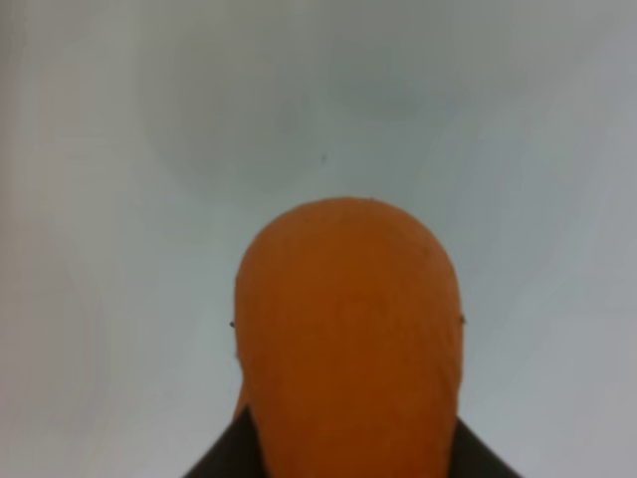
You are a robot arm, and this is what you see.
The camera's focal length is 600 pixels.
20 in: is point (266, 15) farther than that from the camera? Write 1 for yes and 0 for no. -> 0
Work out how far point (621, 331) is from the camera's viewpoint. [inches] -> 10.8
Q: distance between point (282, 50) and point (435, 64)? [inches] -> 2.4
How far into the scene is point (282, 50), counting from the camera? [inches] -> 9.5
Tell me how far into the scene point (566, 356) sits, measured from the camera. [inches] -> 10.9
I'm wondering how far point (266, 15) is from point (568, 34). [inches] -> 4.7
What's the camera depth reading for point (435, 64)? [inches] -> 9.6
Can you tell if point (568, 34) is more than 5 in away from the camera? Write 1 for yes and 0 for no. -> 1
